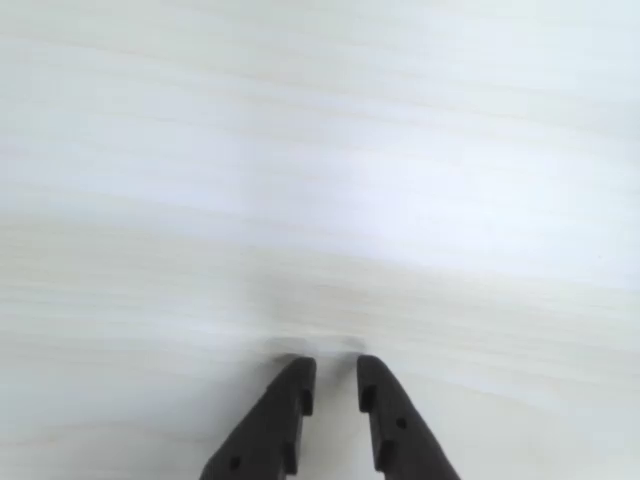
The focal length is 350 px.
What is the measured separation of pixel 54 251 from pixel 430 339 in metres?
0.133

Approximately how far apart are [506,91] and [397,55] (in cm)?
4.0

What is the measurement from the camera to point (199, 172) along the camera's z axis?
119 millimetres

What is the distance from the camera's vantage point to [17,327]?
4.62 inches

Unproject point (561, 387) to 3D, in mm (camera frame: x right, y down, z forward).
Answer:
(96, 44, 123)

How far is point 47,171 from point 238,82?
7.1cm

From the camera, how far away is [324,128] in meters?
0.120

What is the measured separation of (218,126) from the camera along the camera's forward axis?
0.391 ft

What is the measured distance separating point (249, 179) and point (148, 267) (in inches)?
1.81

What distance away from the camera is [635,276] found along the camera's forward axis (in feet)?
0.402

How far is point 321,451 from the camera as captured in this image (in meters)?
0.122

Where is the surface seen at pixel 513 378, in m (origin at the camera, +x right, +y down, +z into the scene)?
(0.078, 0.041, 0.123)

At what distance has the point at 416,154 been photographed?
121mm

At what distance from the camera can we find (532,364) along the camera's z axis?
0.123m

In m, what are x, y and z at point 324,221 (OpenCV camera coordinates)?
(0.011, -0.014, 0.121)

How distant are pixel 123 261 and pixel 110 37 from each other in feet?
0.249

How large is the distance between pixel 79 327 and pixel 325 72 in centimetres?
12.1

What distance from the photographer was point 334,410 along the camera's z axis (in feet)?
0.397
